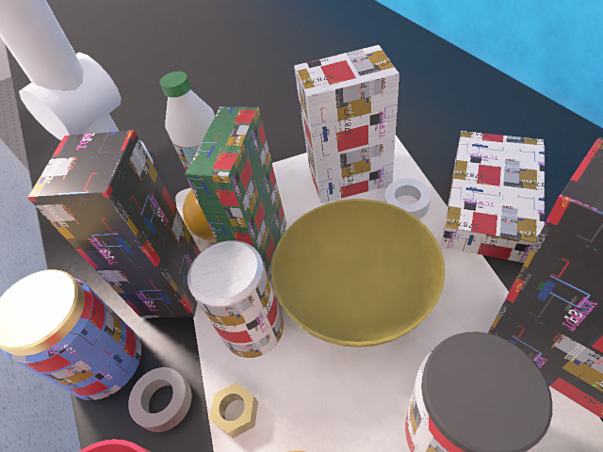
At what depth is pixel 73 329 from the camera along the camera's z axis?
35.5cm

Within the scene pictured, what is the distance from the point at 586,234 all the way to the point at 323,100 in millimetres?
270

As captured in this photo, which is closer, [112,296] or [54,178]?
[54,178]

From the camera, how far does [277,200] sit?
490 mm

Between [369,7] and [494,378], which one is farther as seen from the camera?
[369,7]

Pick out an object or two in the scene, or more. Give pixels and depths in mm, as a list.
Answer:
- nut (222, 404): 398 mm
- box (238, 182): 370 mm

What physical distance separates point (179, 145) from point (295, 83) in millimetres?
316

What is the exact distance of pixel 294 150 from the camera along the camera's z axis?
63.1 centimetres

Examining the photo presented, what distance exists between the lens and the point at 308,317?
43.5 cm

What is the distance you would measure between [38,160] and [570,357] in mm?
768

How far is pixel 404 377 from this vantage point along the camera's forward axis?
406mm

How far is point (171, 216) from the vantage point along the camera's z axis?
1.400 feet

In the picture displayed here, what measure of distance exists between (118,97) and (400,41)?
509 mm

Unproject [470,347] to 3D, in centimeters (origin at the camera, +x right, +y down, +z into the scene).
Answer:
(11.4, 8.2, 28.5)

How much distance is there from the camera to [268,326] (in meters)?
0.402

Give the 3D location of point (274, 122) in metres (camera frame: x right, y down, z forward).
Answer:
(-0.043, -0.165, 0.677)

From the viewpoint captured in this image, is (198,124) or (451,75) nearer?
(198,124)

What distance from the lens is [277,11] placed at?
91.5cm
